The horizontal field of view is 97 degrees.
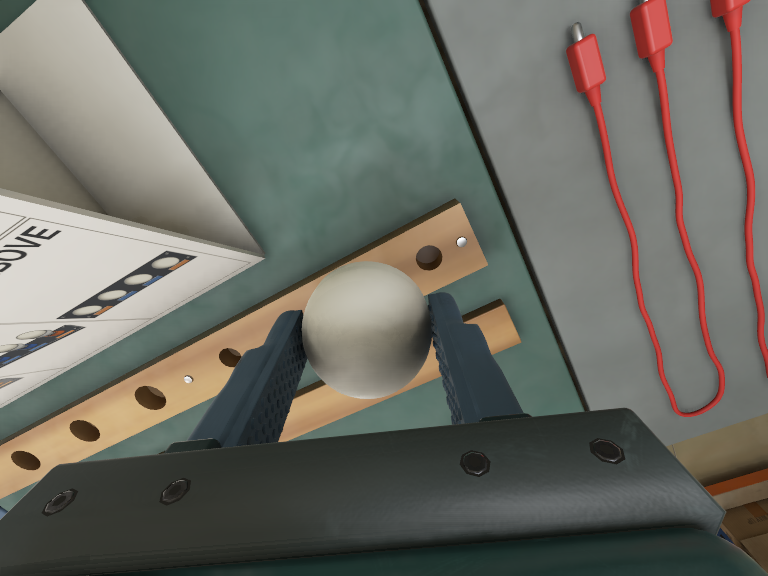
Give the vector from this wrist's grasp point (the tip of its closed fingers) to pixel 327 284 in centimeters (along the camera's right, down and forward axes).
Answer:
(-1.5, -1.6, -1.9)

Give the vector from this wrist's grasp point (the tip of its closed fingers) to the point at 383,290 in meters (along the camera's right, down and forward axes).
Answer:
(0.007, -0.014, -0.026)

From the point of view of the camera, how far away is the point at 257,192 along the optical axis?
0.799ft

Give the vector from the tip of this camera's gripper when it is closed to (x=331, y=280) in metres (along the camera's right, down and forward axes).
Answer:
(-0.013, -0.018, -0.018)

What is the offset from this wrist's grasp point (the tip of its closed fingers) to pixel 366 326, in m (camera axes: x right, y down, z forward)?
(0.001, -0.001, -0.033)

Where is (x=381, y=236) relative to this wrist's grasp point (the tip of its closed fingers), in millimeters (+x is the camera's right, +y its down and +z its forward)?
(5, -54, 104)

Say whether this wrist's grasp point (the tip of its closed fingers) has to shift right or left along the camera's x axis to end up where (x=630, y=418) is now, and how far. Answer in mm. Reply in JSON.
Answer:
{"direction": "right", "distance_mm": 50}

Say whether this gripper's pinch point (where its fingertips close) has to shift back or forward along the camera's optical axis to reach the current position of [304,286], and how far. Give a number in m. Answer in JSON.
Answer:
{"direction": "forward", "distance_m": 0.099}

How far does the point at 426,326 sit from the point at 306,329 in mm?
47

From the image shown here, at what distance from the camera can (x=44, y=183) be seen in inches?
8.49

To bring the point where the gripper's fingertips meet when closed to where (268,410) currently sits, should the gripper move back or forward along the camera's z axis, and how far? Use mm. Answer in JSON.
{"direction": "back", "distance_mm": 51}

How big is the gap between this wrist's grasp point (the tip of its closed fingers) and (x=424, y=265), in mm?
114

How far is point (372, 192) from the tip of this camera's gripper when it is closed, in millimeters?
123

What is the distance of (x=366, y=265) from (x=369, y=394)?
0.05m

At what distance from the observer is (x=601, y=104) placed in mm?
219

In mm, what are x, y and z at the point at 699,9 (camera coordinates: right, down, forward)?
(185, -163, 199)

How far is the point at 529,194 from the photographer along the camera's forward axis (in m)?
0.24

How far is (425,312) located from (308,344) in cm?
4.8

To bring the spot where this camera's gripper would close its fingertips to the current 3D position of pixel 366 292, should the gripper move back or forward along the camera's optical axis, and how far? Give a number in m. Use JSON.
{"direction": "back", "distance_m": 0.028}

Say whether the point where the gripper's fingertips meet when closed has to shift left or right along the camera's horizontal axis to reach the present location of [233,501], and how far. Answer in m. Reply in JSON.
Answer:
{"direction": "left", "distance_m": 0.017}
